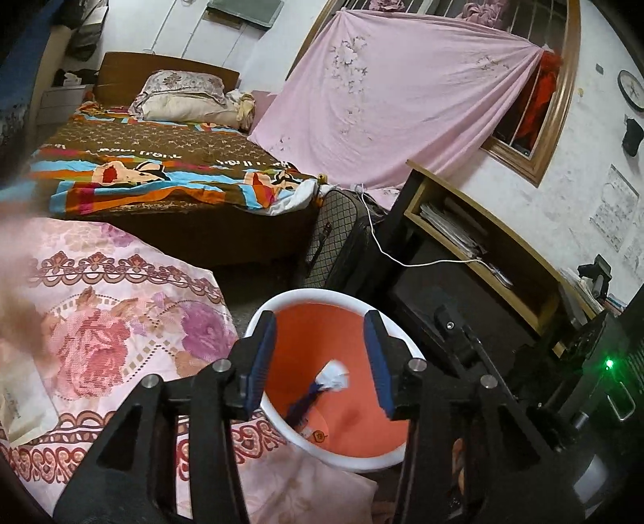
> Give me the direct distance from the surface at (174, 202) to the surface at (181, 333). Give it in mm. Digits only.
477
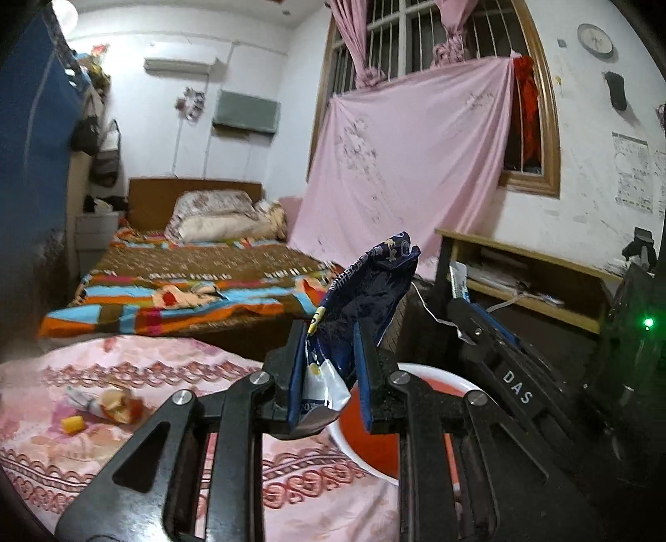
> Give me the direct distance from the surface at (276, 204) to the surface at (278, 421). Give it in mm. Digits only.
2366
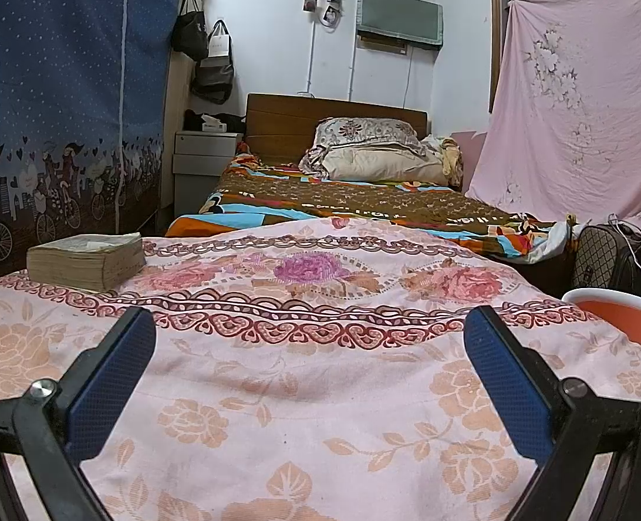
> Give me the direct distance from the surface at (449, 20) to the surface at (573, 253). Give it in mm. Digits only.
2276
